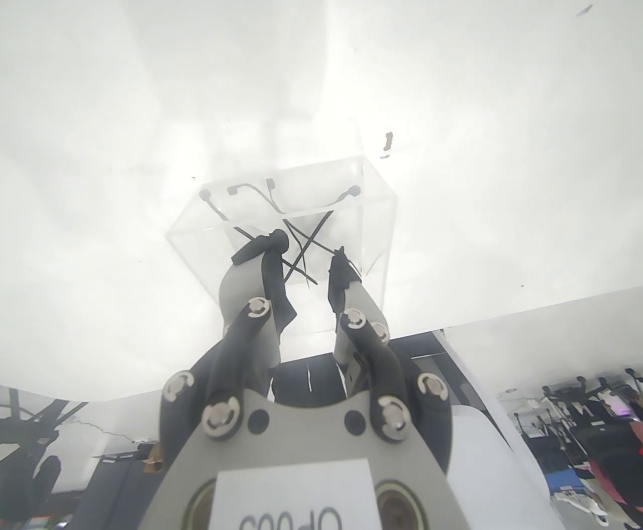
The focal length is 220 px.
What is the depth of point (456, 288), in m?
0.196
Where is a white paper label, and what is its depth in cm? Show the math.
Pixel: (293, 494)
Edges: (213, 494), (373, 494)
Size in pixels = 373 - 213 = 160 px
Physical size ≈ 3.3 cm
Distance from the camera = focal length × physical size / size in pixels = 220 × 3.3 / 160 = 4.5 cm
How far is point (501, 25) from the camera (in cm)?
8.6
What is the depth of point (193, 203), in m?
0.129
